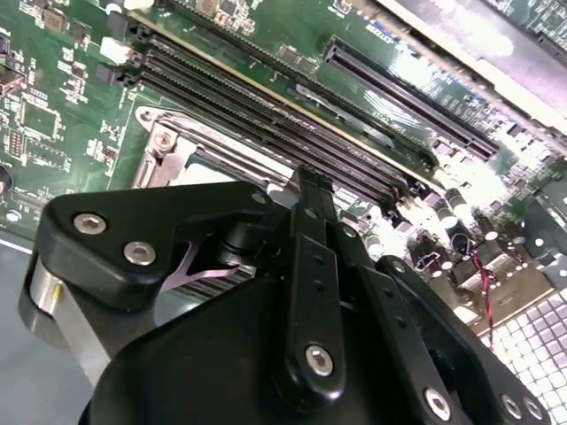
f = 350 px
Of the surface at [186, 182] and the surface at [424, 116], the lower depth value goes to the surface at [424, 116].
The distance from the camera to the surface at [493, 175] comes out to 7 inches.
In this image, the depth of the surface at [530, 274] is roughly 7 inches.
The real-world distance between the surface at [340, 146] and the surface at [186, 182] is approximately 3 inches.
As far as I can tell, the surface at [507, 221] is 8 inches from the camera.
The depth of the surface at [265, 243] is 4 inches.
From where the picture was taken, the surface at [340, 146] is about 7 inches away.
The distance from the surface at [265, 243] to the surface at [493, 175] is 5 inches.
